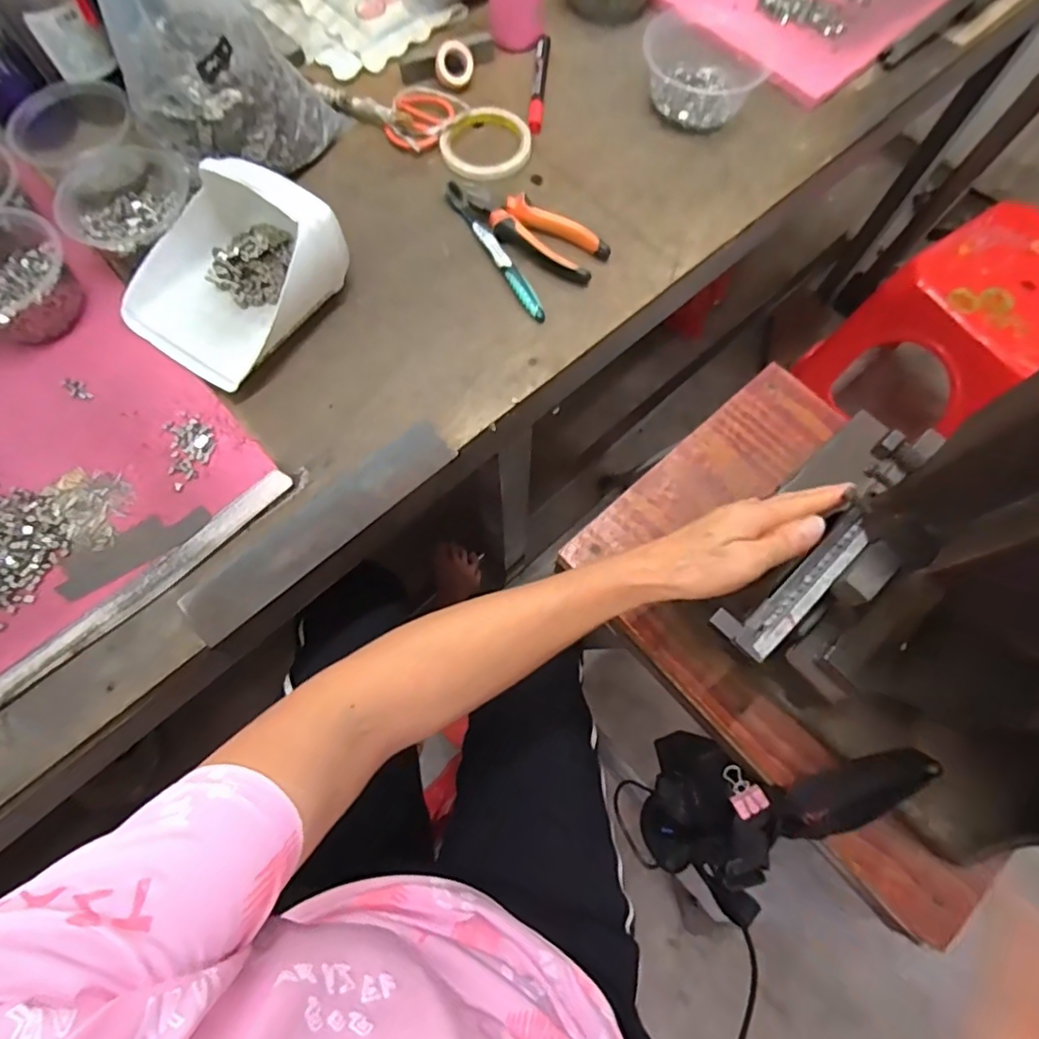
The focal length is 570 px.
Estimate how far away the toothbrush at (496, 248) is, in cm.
56.3
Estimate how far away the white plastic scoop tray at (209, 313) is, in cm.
50.6
